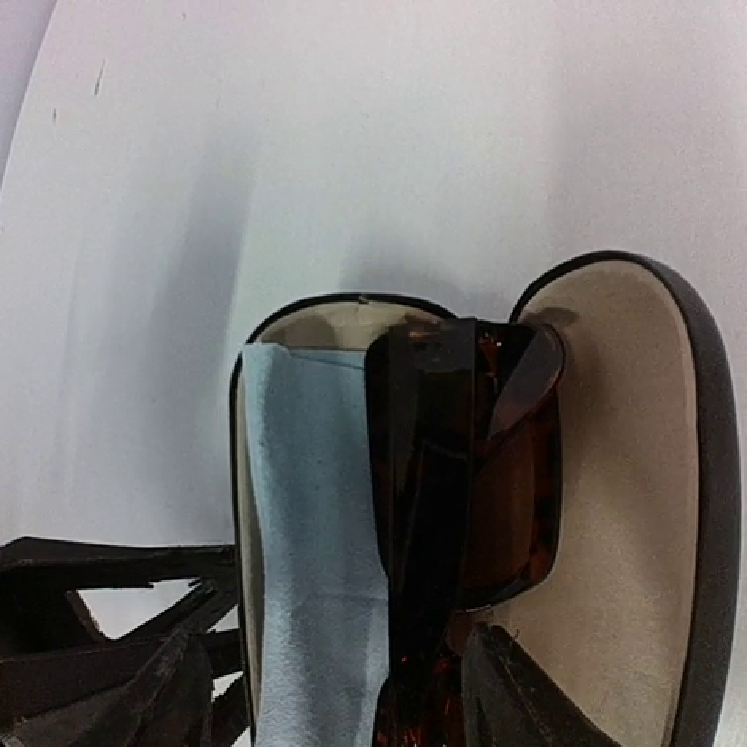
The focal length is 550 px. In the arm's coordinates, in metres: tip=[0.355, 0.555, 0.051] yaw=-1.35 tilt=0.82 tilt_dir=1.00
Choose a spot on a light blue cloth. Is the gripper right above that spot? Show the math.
Light blue cloth: at (326, 592)
Going straight down, the gripper lands at: (383, 631)
Gap right in the picture ≈ -0.008 m
Gap up in the picture ≈ 0.009 m
Picture right, in the arm's axes = (cos(yaw), sin(yaw)) = (cos(-1.35), sin(-1.35)) = (0.219, -0.976)
Picture up, in the arm's axes = (-sin(yaw), cos(yaw)) = (0.976, 0.219)
Move = gap right · picture right + gap up · picture up = -0.008 · (0.219, -0.976) + 0.009 · (0.976, 0.219) = (0.007, 0.010) m
Goal = tip + move = (0.355, 0.555) + (0.007, 0.010) = (0.362, 0.565) m
Length of the move = √(0.007² + 0.010²) = 0.012 m
Lined up (within 0.02 m)? 0.012 < 0.02, so yes
